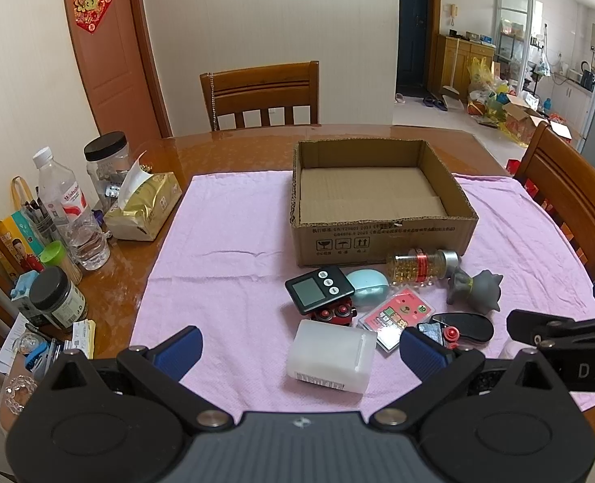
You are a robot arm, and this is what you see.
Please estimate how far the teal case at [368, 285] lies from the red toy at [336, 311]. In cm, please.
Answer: I'd say 6.0 centimeters.
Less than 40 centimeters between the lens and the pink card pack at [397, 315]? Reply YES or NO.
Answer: YES
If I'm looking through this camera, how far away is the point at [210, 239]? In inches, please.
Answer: The point at [210, 239] sits about 18.7 inches away.
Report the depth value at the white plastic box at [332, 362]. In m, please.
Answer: Looks like 0.278 meters.
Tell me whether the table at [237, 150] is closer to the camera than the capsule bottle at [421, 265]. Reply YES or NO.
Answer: NO
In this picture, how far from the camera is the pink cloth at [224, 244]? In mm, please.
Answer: Estimated at 462 millimeters.
